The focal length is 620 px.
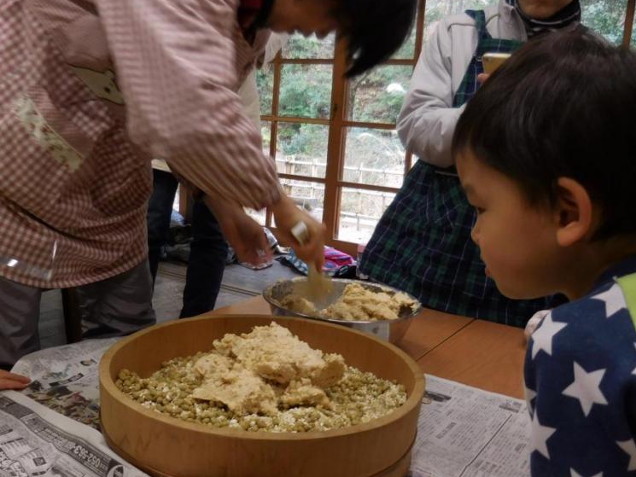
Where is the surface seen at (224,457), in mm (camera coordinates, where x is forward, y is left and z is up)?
(626, 95, -222)

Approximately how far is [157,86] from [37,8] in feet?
1.12

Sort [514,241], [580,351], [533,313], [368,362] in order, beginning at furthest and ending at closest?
[533,313] → [368,362] → [514,241] → [580,351]

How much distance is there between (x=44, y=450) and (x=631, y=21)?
3.41m

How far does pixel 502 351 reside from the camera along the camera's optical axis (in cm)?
120

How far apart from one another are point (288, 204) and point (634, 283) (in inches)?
18.8

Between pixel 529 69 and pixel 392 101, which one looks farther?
pixel 392 101

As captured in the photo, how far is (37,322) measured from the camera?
1.16m

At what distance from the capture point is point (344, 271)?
229 cm

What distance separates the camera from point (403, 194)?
5.09 feet

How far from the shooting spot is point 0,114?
937 millimetres

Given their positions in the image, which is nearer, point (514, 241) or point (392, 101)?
point (514, 241)

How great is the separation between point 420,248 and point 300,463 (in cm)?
91

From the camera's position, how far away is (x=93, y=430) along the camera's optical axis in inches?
29.4

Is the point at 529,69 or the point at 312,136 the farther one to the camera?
the point at 312,136

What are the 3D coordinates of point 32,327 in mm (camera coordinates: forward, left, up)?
(1142, 538, -167)

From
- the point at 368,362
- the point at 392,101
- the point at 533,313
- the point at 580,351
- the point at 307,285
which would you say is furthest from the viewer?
the point at 392,101

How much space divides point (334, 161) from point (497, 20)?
2.64 meters

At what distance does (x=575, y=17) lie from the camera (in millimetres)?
1469

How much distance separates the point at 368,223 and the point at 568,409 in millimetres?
3617

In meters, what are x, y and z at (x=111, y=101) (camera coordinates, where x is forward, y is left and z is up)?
(0.98, 0.33, 0.22)

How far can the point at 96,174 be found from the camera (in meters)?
1.06

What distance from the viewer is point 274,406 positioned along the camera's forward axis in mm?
767
